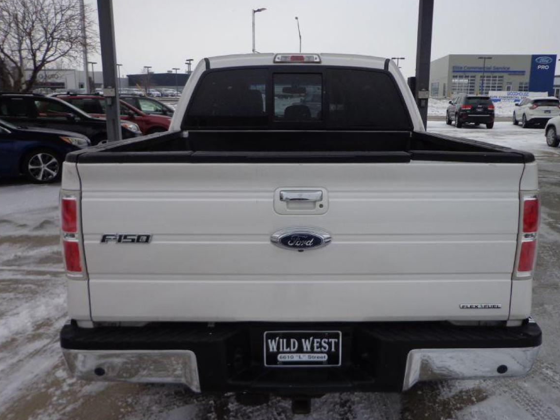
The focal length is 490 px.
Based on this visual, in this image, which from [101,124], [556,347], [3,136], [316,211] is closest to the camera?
[316,211]

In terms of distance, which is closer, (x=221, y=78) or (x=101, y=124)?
(x=221, y=78)

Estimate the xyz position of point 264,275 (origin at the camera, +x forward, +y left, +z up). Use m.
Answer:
(2.15, 0.07, -0.29)

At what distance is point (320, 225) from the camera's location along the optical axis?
208 centimetres

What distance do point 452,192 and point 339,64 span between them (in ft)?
7.28

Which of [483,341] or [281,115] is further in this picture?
[281,115]

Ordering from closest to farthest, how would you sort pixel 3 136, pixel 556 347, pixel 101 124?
1. pixel 556 347
2. pixel 3 136
3. pixel 101 124

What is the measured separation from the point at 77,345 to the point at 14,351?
5.81 feet

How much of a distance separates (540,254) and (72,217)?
532 cm

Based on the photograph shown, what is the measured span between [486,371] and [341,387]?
665mm

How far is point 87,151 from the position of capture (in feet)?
7.27

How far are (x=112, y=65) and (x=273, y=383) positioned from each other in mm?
11802

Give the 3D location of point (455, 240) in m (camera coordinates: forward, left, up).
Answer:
(2.09, -0.76, -0.13)

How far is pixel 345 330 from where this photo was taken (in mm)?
2223

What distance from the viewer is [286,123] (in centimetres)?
397

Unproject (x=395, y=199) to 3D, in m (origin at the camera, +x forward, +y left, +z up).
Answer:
(2.05, -0.49, 0.05)

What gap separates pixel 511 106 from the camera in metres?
61.1

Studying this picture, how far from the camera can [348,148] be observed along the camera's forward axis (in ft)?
12.9

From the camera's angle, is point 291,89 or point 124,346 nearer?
point 124,346

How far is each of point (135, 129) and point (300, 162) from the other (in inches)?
516

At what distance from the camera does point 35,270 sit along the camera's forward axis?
5277 mm

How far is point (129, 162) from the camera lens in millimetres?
2061

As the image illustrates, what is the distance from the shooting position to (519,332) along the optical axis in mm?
2190
